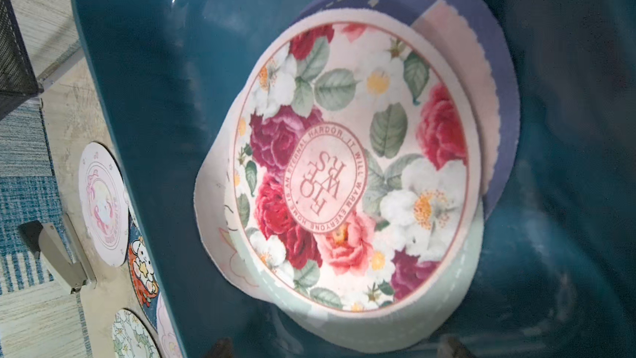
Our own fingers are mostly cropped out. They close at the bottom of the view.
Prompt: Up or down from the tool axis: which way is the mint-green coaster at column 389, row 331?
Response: down

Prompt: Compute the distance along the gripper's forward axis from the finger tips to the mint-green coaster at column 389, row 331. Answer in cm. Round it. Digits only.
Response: 6

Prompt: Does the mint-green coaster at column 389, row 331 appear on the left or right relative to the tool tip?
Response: right

